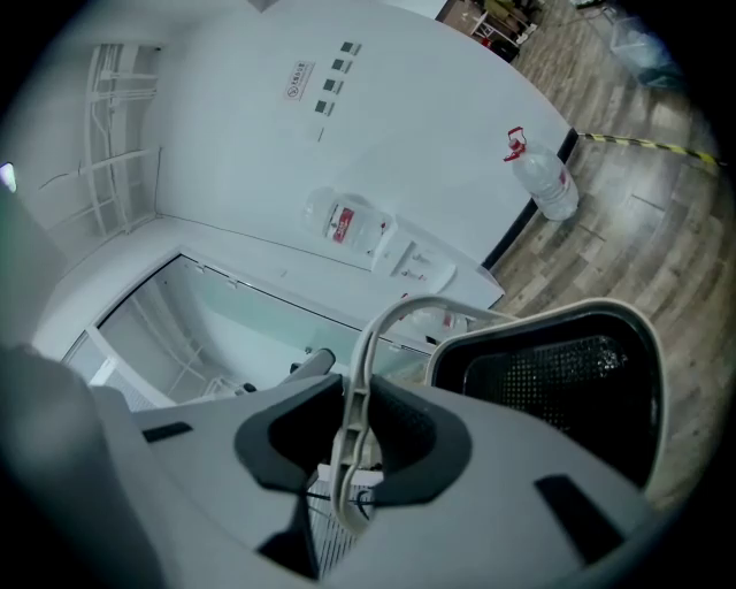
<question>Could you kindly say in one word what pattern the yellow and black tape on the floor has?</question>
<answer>Striped</answer>
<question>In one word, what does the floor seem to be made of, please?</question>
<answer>Wood</answer>
<question>Find the distance between the spot at pixel column 303, row 285 and the handle seen at column 366, row 346. Answer in inches.</question>
<answer>Just about 47.6 inches.</answer>
<question>Say how much deeper the spot at pixel column 204, row 307 sits than the spot at pixel column 338, row 268. Answer in inches.</question>
<answer>My estimate is 14.9 inches.</answer>
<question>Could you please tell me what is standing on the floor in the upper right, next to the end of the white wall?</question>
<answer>It is a large clear bottle with a red handle.</answer>
<question>From this vantage point, how far off is the handle seen at column 366, row 346 (inches)?</question>
<answer>Close to 4.4 inches.</answer>
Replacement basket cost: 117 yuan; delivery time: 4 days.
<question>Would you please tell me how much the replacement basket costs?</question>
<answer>The replacement basket costs 117 yuan.</answer>
<question>How far from the camera would you say the spot at pixel column 468, row 283 is (inches)?</question>
<answer>Approximately 34.7 inches.</answer>
